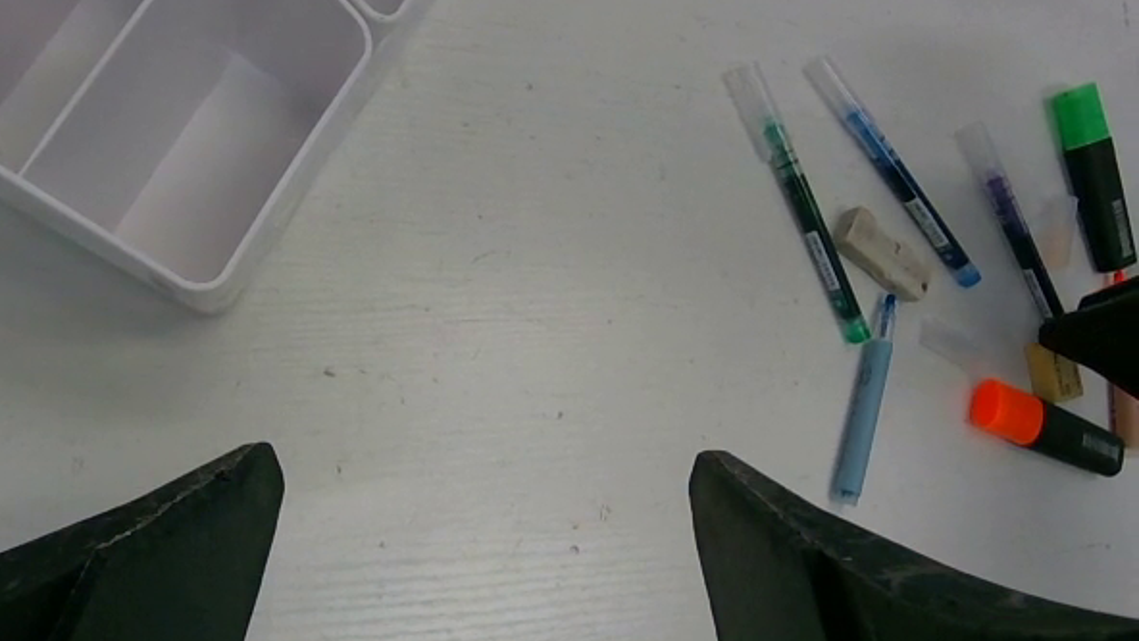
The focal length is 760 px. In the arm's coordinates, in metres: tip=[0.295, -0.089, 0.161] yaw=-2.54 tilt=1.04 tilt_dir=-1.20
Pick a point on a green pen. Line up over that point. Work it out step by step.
Green pen: pixel (747, 85)
Going straight down, the gripper lands at: (357, 466)
Error right in the image ~ 0.175 m
Error up in the image ~ 0.178 m
Image right, in the arm's axes = (cos(yaw), sin(yaw)) = (cos(-2.54), sin(-2.54)) = (-0.824, -0.566)
Image up, in the arm's axes = (-sin(yaw), cos(yaw)) = (0.566, -0.824)
Move = error right * image right + error up * image up = 0.175 * (-0.824, -0.566) + 0.178 * (0.566, -0.824) = (-0.043, -0.246) m
Target = tip + move = (0.295, -0.089) + (-0.043, -0.246) = (0.252, -0.335) m
Distance to move = sqrt((-0.043)**2 + (-0.246)**2) = 0.250 m
Lined up already (within 0.02 m)? 0.250 >= 0.02, so no
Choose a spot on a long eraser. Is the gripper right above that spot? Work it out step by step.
Long eraser: pixel (889, 258)
Going straight down, the gripper lands at: (357, 466)
Error right in the image ~ 0.248 m
Error up in the image ~ 0.100 m
Image right, in the arm's axes = (cos(yaw), sin(yaw)) = (cos(-2.54), sin(-2.54)) = (-0.824, -0.566)
Image up, in the arm's axes = (-sin(yaw), cos(yaw)) = (0.566, -0.824)
Move = error right * image right + error up * image up = 0.248 * (-0.824, -0.566) + 0.100 * (0.566, -0.824) = (-0.148, -0.223) m
Target = tip + move = (0.295, -0.089) + (-0.148, -0.223) = (0.147, -0.312) m
Distance to move = sqrt((-0.148)**2 + (-0.223)**2) = 0.268 m
Lined up (within 0.02 m)? 0.268 >= 0.02, so no
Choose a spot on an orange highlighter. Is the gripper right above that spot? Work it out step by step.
Orange highlighter: pixel (1005, 410)
Going straight down, the gripper lands at: (357, 466)
Error right in the image ~ 0.319 m
Error up in the image ~ 0.028 m
Image right, in the arm's axes = (cos(yaw), sin(yaw)) = (cos(-2.54), sin(-2.54)) = (-0.824, -0.566)
Image up, in the arm's axes = (-sin(yaw), cos(yaw)) = (0.566, -0.824)
Move = error right * image right + error up * image up = 0.319 * (-0.824, -0.566) + 0.028 * (0.566, -0.824) = (-0.247, -0.204) m
Target = tip + move = (0.295, -0.089) + (-0.247, -0.204) = (0.048, -0.293) m
Distance to move = sqrt((-0.247)**2 + (-0.204)**2) = 0.320 m
Lined up (within 0.02 m)? 0.320 >= 0.02, so no
